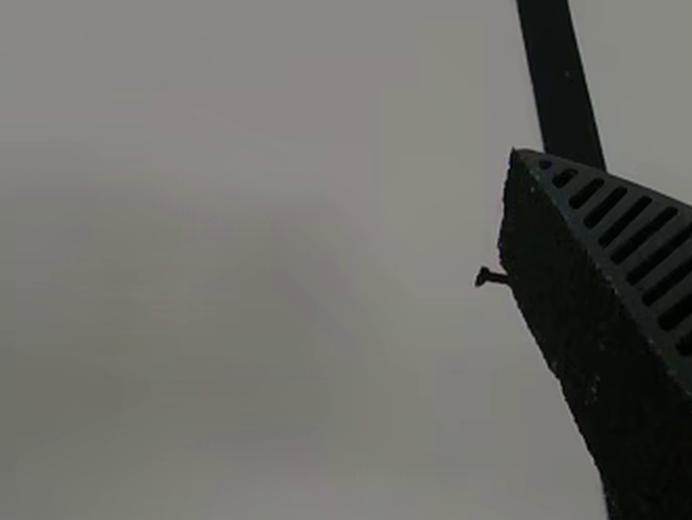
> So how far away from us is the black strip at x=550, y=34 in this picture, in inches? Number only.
15.2
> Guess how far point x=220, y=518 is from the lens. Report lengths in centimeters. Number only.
26.1
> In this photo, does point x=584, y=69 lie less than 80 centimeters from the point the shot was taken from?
Yes
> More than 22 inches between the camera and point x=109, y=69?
No
